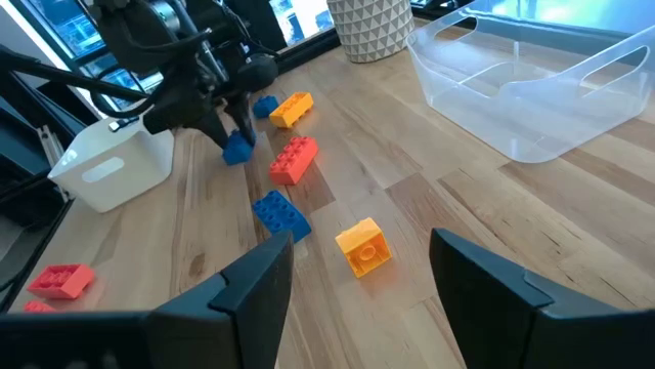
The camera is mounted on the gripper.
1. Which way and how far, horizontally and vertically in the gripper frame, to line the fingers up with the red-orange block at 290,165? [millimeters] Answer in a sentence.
The gripper should go 59 mm to the left and 56 mm down.
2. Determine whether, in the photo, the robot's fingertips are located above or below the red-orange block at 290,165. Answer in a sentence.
The robot's fingertips appear below the red-orange block at 290,165 in the photo.
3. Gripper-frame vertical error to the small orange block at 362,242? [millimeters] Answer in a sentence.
Move the gripper 68 mm down.
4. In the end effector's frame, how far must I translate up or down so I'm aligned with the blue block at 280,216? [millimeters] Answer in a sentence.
The TCP, moving up or down in the tool frame to center on the blue block at 280,216, needs to go 84 mm down.
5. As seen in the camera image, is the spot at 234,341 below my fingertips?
Yes.
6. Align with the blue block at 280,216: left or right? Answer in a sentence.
That's left.
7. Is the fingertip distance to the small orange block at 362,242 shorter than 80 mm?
No.
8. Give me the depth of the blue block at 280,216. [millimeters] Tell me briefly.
About 315 mm from the camera.
